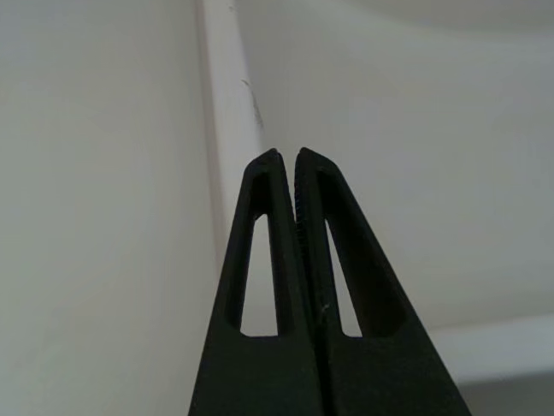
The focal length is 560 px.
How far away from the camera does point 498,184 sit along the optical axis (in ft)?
1.10

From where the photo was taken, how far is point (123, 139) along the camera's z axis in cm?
33.4

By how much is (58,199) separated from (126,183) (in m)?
0.04

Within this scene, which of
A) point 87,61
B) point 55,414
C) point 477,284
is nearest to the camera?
point 55,414

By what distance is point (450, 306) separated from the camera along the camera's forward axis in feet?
0.94

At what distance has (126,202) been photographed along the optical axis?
11.98 inches

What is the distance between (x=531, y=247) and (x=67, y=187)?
0.26 metres

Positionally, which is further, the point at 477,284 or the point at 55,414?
the point at 477,284

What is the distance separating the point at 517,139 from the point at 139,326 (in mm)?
258

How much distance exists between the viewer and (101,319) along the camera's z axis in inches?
10.30

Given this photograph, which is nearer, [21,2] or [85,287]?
[85,287]

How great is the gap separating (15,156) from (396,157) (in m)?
0.23

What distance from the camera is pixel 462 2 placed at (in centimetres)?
41.8

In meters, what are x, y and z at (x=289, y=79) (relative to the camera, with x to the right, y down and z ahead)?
(0.007, -0.088, 0.381)

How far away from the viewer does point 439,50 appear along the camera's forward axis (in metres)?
0.41

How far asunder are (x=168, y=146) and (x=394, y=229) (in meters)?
0.14

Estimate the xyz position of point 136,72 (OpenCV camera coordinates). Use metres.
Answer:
(-0.097, -0.092, 0.373)

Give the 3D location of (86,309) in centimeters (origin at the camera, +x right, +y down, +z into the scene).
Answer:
(-9.3, 4.9, 26.5)

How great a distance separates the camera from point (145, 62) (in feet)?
1.24

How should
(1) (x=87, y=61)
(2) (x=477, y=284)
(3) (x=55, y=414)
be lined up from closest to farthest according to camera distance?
1. (3) (x=55, y=414)
2. (2) (x=477, y=284)
3. (1) (x=87, y=61)

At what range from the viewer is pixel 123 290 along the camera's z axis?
271mm

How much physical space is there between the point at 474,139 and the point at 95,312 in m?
0.25
